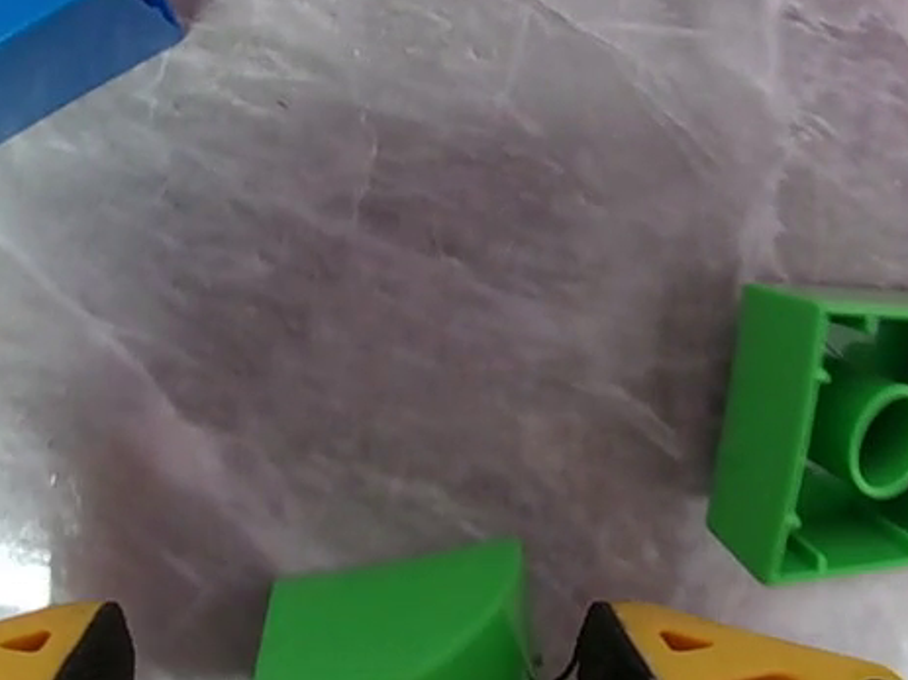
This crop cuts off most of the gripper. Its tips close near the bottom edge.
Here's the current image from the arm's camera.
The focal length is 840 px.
measured fingertip distance to the slope-topped green plastic brick seen at <901, 430>: 2.7 inches
